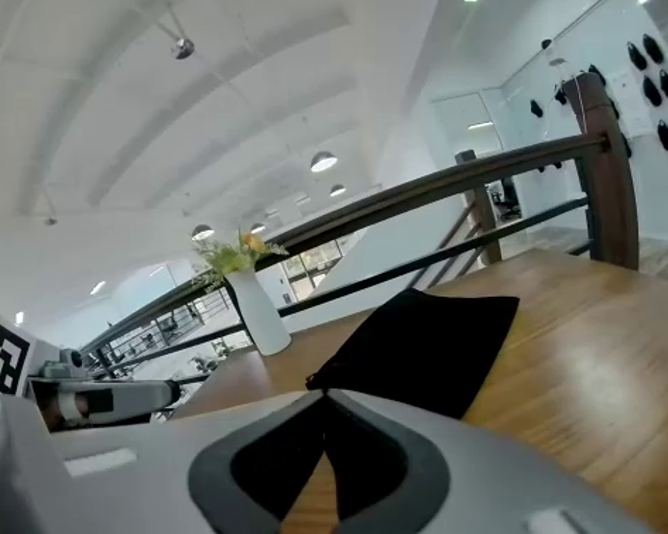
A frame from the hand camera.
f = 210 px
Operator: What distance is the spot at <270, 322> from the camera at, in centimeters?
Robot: about 53.4 cm
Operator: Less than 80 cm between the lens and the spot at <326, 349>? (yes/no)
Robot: yes
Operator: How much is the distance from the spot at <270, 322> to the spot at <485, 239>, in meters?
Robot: about 0.692 m
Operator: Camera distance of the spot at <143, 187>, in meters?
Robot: about 3.173 m
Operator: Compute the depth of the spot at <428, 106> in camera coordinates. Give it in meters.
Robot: about 2.697 m
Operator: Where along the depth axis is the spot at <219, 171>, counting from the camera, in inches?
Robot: about 159.8 in
